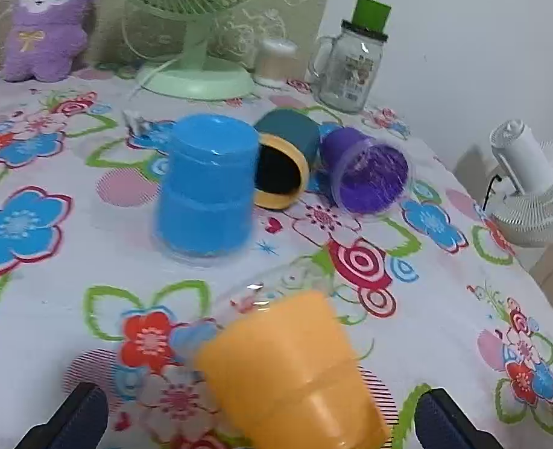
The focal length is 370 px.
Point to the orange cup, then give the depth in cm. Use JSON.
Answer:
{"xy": [294, 392], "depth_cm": 11.9}

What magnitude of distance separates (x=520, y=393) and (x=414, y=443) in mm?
116

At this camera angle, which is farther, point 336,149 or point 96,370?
point 336,149

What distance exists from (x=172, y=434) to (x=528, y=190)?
0.82 m

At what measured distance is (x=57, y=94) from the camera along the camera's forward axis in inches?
16.10

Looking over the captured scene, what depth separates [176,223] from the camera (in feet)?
0.73

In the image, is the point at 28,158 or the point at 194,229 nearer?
the point at 194,229

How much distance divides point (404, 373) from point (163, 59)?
525mm

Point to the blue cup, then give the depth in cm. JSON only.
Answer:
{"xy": [208, 193], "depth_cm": 20.9}

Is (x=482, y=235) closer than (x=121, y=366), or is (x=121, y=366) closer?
(x=121, y=366)

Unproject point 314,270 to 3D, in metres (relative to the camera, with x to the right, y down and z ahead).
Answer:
(0.027, 0.032, 0.259)

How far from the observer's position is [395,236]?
1.051 ft

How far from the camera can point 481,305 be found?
27.8 centimetres

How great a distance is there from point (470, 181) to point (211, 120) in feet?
2.84

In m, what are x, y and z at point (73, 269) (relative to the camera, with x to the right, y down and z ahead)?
(-0.127, 0.025, 0.207)

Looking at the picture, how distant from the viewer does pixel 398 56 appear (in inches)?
25.53

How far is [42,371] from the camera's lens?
0.494 feet

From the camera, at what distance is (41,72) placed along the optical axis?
0.43 metres

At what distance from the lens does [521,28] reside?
2.027 ft
